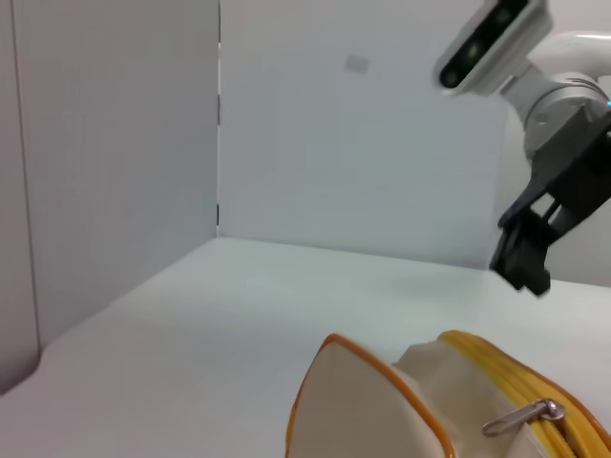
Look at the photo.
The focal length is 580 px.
camera-to-point at (166, 385) distance	470mm
measured distance the point at (216, 97) to the point at (335, 87)	166mm
3D dist the point at (175, 285) to the point at (572, 274)	625mm
distant one of the point at (335, 87), the point at (74, 22)	The point at (335, 87)
the point at (216, 97) depth estimate	806mm
